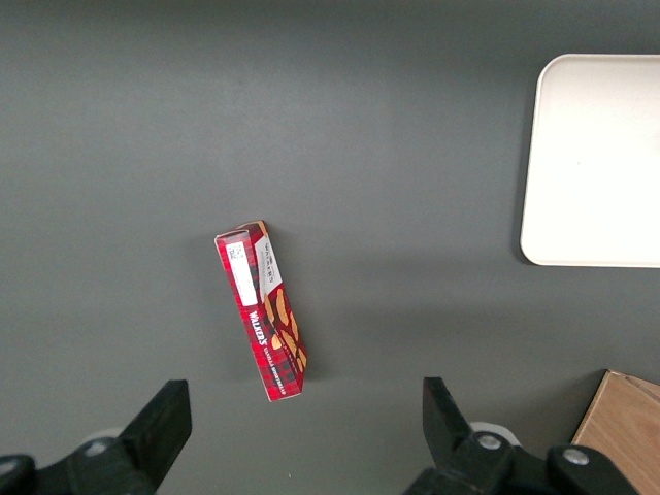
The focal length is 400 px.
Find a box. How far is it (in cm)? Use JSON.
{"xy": [263, 310], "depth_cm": 47.7}
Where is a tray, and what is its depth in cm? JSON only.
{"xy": [598, 155], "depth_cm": 51.4}
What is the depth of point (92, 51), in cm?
50.5
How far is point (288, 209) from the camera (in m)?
0.54
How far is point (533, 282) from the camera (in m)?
0.55
